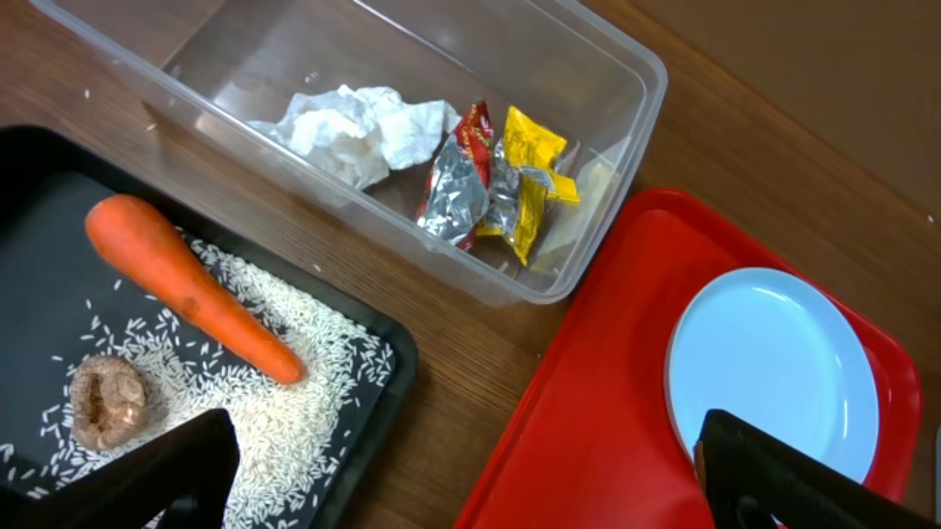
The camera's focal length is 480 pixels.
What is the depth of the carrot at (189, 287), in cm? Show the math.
True size ~ 14.6 cm
Opposite edges: (97, 205), (293, 381)
Size in the image = sqrt((293 - 97)**2 + (381 - 205)**2) = 263 px
Distance from the camera = focal length * true size / size in the image = 480 * 14.6 / 263 = 26.6 cm
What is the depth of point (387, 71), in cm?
36.5
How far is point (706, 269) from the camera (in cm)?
38.7
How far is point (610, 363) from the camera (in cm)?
34.9
